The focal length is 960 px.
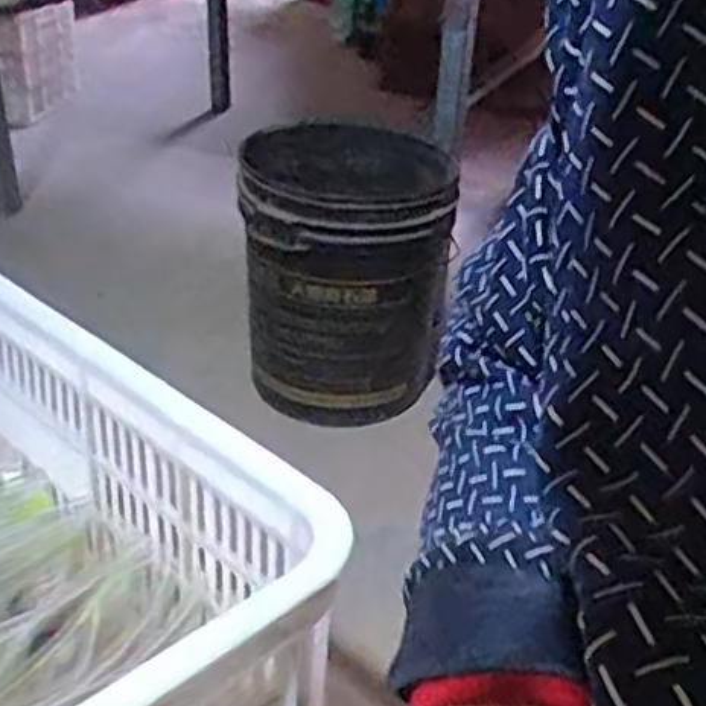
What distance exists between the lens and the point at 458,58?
1621mm

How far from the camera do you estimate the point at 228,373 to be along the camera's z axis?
1682 millimetres

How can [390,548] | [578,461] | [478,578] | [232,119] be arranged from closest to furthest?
1. [578,461]
2. [478,578]
3. [390,548]
4. [232,119]

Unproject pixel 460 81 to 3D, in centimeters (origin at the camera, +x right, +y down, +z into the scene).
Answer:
(18.5, -46.7, 165.3)

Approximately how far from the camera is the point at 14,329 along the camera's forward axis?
620 millimetres

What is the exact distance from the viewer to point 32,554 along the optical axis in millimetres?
580

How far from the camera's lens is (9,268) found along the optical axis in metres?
2.036

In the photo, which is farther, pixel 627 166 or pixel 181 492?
pixel 181 492

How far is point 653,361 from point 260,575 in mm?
344

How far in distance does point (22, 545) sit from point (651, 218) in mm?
475

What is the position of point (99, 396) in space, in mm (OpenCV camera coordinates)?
(-149, 26, 568)

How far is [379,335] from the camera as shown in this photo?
60.02 inches

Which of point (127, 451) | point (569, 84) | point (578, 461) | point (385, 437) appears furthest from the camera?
point (385, 437)

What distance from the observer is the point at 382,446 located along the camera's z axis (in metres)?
1.596

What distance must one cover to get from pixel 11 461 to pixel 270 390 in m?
0.810

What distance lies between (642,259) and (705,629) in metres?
0.086

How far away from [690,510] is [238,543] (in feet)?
1.163

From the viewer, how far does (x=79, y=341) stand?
58.3cm

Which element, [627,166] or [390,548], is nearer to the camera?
[627,166]

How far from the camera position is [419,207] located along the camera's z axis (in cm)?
143.6

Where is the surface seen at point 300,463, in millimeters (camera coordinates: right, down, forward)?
(-85, 179, 1548)

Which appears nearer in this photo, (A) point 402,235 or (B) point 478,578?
(B) point 478,578

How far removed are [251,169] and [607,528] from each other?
129.8cm
